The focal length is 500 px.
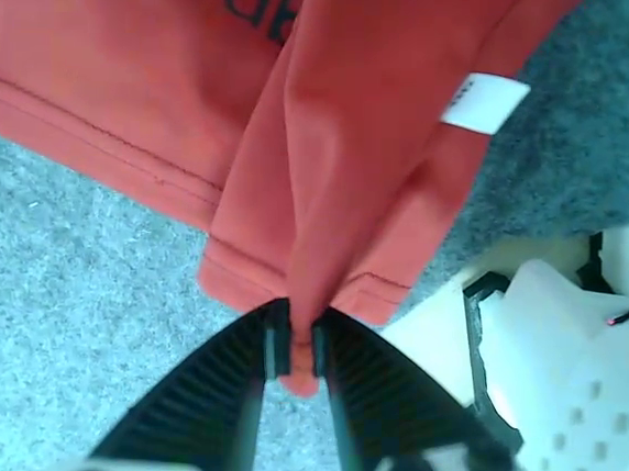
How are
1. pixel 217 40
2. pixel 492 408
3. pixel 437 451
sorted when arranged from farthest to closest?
pixel 492 408 > pixel 217 40 > pixel 437 451

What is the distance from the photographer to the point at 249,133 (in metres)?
0.153

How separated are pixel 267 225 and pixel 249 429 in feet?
0.255

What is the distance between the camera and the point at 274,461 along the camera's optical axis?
0.236 metres

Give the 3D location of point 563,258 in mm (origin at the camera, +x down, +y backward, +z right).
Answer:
(10, -204, 103)

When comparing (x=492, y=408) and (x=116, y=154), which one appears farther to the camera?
(x=492, y=408)

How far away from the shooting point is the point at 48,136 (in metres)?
0.169

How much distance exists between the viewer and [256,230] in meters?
0.163

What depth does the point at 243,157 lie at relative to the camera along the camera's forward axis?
15.5cm

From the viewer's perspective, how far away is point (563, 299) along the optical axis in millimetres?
154

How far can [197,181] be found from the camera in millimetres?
168

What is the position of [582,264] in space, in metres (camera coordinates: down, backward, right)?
(0.012, -0.205, 0.112)

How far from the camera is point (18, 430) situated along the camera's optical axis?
0.739ft

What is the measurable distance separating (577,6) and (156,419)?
0.168 m

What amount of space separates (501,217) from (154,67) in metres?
0.129

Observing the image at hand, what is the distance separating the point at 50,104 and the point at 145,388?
0.122m

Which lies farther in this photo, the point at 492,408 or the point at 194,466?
the point at 492,408

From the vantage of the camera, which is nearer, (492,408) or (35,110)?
(35,110)

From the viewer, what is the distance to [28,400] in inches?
8.60

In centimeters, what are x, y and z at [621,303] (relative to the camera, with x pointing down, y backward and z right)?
(2.4, -17.6, 11.0)

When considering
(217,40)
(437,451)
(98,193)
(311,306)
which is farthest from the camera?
(98,193)
